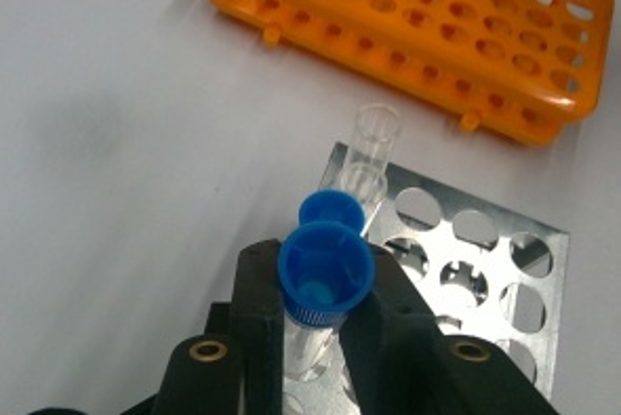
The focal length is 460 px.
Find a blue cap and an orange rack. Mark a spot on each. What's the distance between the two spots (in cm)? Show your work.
Blue cap: at (329, 205), depth ~ 9.4 cm
Orange rack: at (497, 55), depth ~ 26.1 cm
Offset across the image ~ 15.7 cm
Depth offset = 26.1 - 9.4 = 16.7 cm
Distance = sqrt(offset across the image**2 + depth offset**2) = sqrt(15.7**2 + 16.7**2) = 22.9 cm
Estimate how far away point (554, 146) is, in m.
0.298
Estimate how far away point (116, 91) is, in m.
0.275
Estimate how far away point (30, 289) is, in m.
0.221
